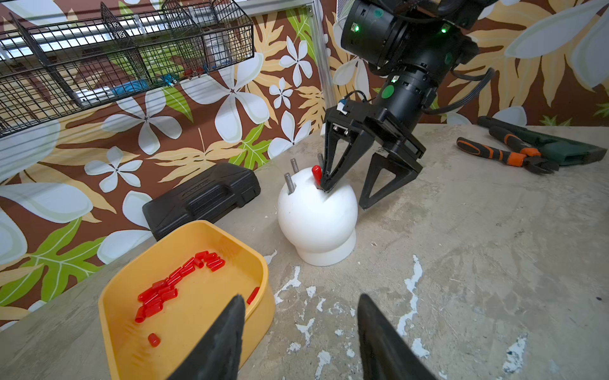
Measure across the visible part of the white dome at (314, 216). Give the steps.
Physical size ≈ 10.8 cm
Opposite edges: (277, 213), (356, 220)
Apparent size = √((356 − 277)² + (220 − 213)²) = 79 px
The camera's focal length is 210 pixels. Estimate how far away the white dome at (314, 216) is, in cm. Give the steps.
Distance from the camera = focal length × physical size ÷ apparent size = 210 × 10.8 ÷ 79 = 28.7 cm
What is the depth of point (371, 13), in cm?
22.6
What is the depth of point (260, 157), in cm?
72.5
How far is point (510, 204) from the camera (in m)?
0.31
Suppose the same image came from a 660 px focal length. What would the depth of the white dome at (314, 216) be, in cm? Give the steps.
Distance from the camera = focal length × physical size ÷ apparent size = 660 × 10.8 ÷ 79 = 90.2 cm
